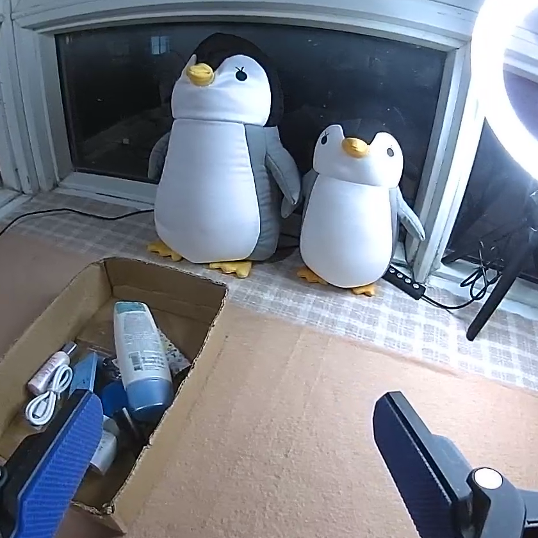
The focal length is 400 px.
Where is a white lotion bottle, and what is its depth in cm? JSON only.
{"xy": [143, 367], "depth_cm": 34.5}
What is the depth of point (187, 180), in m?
0.476
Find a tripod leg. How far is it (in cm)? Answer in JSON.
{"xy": [517, 260], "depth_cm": 38.6}
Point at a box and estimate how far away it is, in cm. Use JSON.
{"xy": [186, 303], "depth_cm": 44.9}
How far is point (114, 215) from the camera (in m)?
0.650
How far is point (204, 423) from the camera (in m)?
0.356
